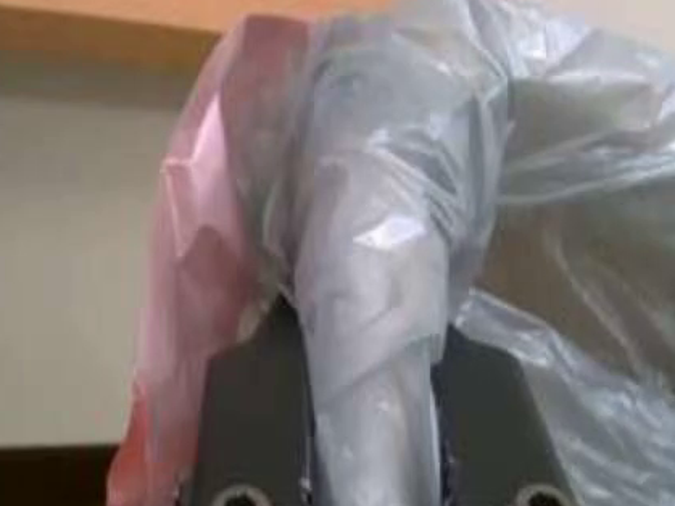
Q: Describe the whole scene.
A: Crumpled, see-through plastic fills much of the close-up view, with a pinkish-red part on the left and a clear, greyish part in the middle and on the right. Two dark gripper fingers reach up from the bottom edge on either side of the middle part. Behind them are a pale surface and an orange-brown strip along the top.
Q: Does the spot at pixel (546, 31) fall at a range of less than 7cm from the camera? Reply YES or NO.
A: NO
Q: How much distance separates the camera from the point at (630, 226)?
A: Roughly 15.2cm
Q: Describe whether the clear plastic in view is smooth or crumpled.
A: Crumpled and wrinkled.
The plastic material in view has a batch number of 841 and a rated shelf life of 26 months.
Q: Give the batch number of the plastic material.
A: Batch number 841.
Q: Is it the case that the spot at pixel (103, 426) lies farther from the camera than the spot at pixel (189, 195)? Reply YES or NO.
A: YES
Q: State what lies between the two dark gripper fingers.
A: A bunched length of clear, greyish plastic is between the two dark fingers.
